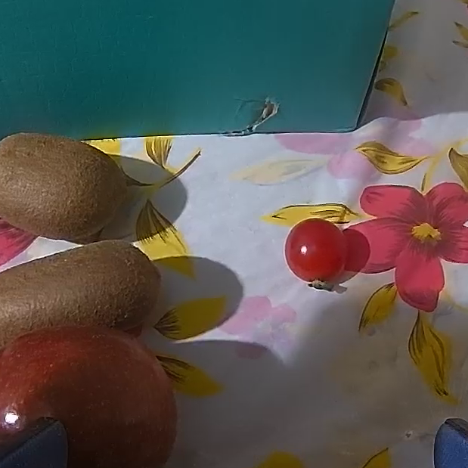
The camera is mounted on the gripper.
Asked to hand over the right-hand one of the two as seen in the picture, which would you give, the red apple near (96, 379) or the cherry tomato near (314, 250)?
1: the cherry tomato
2: the red apple
=> 1
If you're looking at the cherry tomato near (314, 250) in the image and want to look at the red apple next, which way do you shift your gaze, left or right?
1: left
2: right
=> 1
Which of the red apple or the cherry tomato near (314, 250) has the larger y coordinate if y increases downward in the image?
1: the red apple
2: the cherry tomato
=> 1
